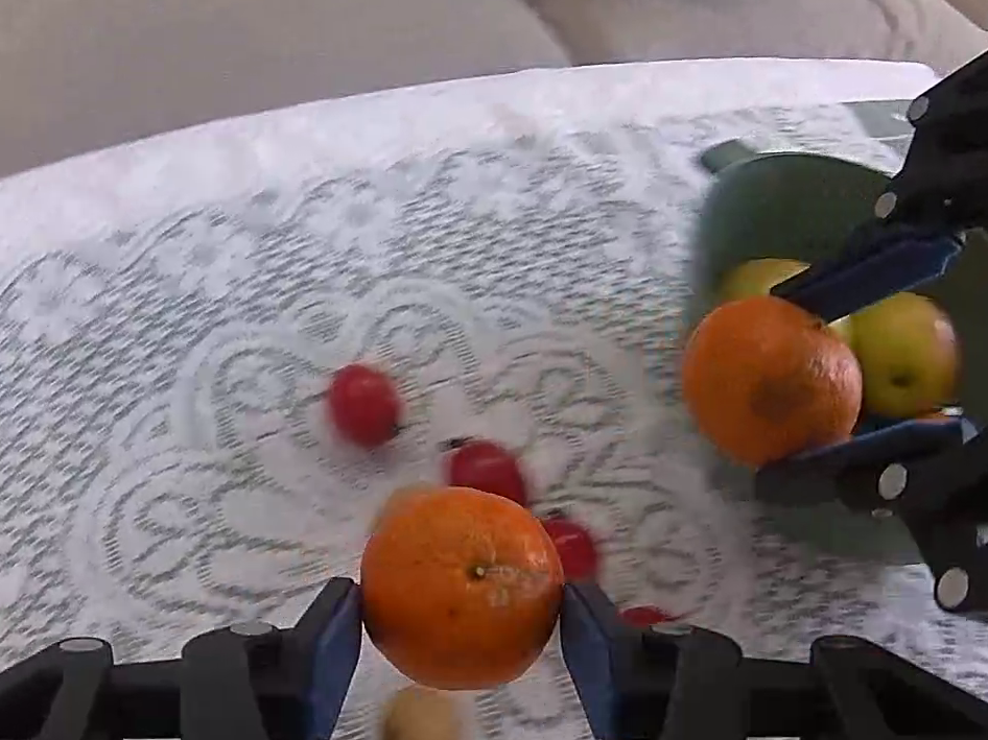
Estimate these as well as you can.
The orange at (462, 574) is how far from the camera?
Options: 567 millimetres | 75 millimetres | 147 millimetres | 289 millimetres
147 millimetres
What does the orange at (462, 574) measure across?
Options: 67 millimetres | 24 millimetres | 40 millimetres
40 millimetres
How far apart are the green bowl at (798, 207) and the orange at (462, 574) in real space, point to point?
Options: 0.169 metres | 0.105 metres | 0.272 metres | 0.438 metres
0.272 metres
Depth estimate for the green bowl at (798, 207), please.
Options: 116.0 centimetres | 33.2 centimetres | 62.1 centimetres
33.2 centimetres
